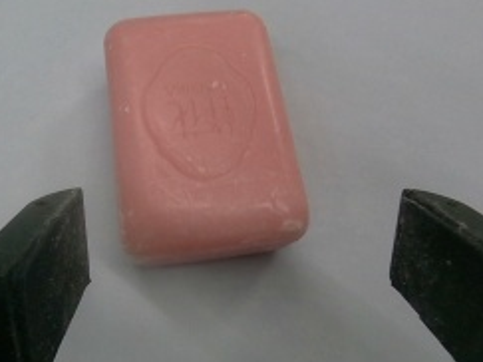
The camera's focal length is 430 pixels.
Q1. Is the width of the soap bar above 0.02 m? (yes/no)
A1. Yes.

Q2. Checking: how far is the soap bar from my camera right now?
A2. The camera is 0.119 m from the soap bar.

